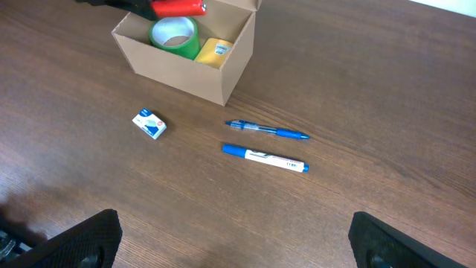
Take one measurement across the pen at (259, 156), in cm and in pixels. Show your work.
Real span ≈ 14.1 cm
Edges: (222, 147), (309, 169)
Span in the image = √((309 - 222)² + (169 - 147)²) = 90 px
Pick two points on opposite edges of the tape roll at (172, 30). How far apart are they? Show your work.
Real span ≈ 9.3 cm
Edges: (152, 25), (198, 41)
Span in the image = √((198 - 152)² + (41 - 25)²) = 49 px
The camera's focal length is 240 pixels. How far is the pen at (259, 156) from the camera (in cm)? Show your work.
Depth = focal length · real span / span in the image = 240 · 14.1 / 90 = 37.6 cm
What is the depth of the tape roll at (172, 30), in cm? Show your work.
Depth = focal length · real span / span in the image = 240 · 9.3 / 49 = 45.6 cm
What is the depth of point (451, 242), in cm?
34.2
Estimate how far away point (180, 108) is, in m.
0.437
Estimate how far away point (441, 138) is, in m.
0.407
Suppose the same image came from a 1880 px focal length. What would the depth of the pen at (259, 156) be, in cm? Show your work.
Depth = focal length · real span / span in the image = 1880 · 14.1 / 90 = 294.5 cm
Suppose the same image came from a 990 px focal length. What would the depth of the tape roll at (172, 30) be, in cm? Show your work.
Depth = focal length · real span / span in the image = 990 · 9.3 / 49 = 187.9 cm
